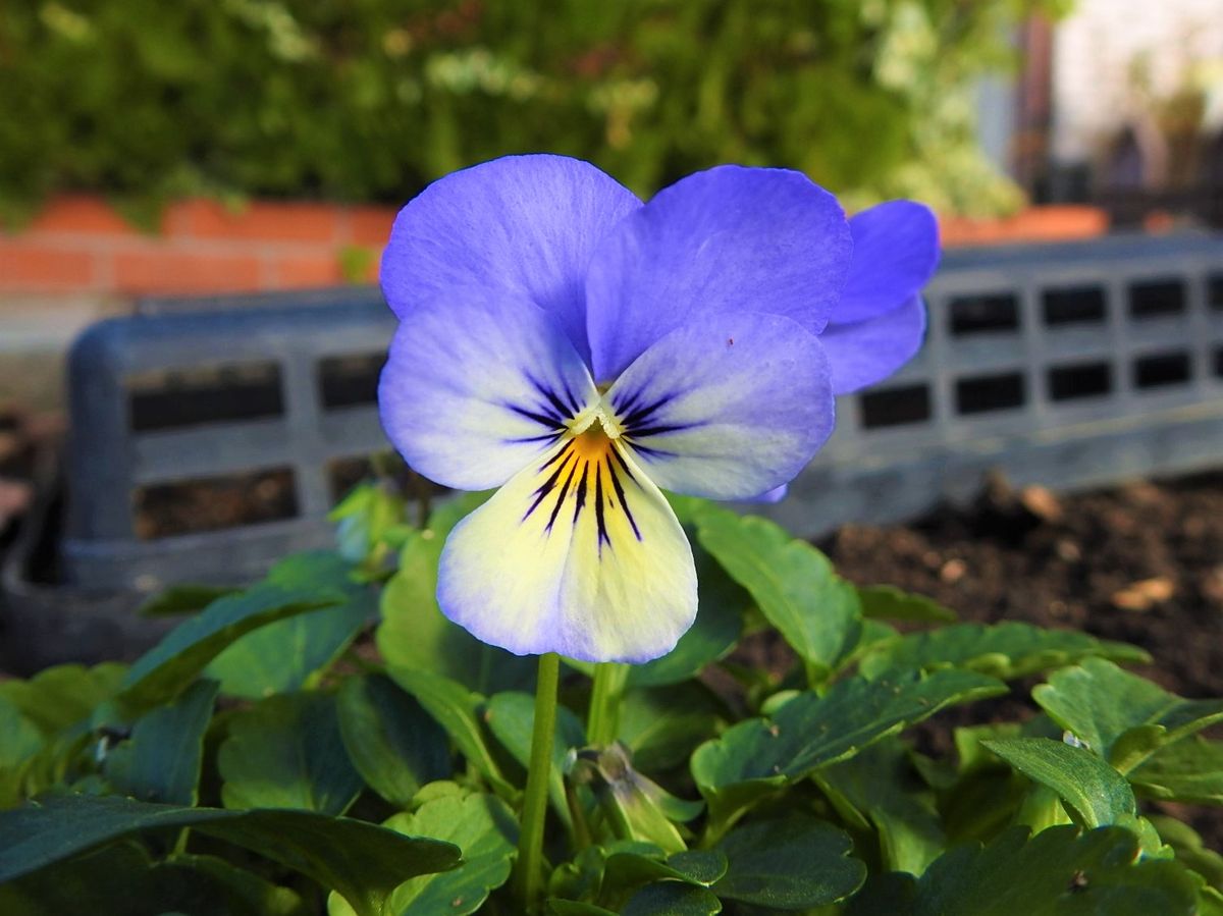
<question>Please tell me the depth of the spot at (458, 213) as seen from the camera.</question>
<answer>That's 18.7 cm.</answer>
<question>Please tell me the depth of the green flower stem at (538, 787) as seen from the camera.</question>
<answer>That's 20.4 cm.</answer>
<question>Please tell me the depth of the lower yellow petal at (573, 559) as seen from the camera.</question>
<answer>That's 19.0 cm.</answer>
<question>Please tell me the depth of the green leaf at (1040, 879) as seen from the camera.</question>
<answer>That's 18.9 cm.</answer>
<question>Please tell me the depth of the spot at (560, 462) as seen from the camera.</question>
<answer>That's 19.3 cm.</answer>
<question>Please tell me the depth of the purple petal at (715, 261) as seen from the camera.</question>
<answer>That's 18.6 cm.</answer>
